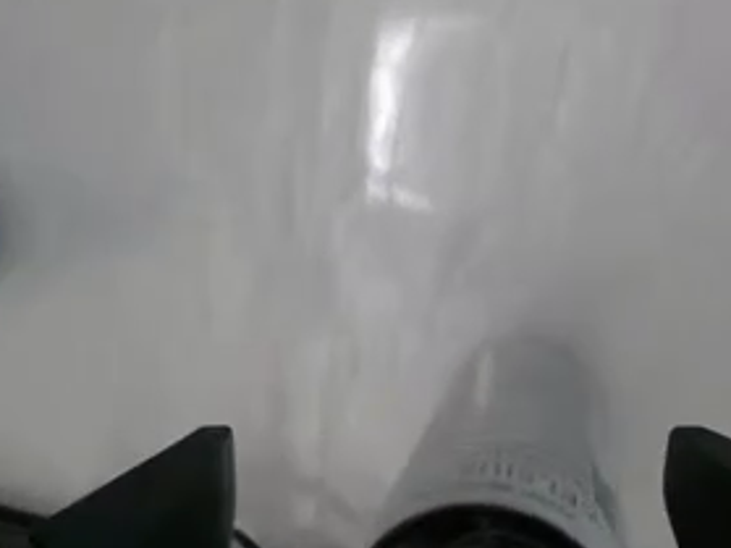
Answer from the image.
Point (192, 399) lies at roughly 36.6 centimeters from the camera.
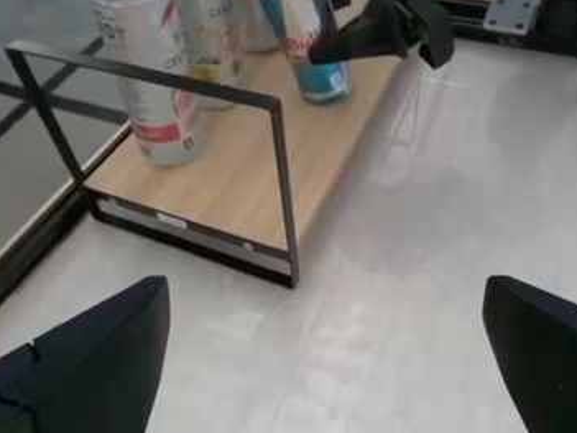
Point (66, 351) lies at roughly 7.2 centimeters from the camera.
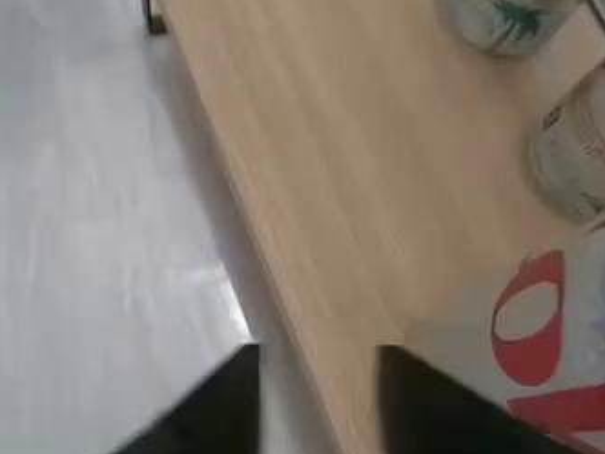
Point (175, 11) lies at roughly 25.5 centimeters from the camera.
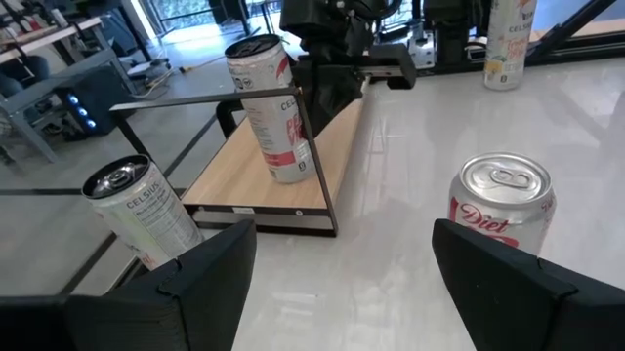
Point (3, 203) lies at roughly 237.5 centimeters from the camera.
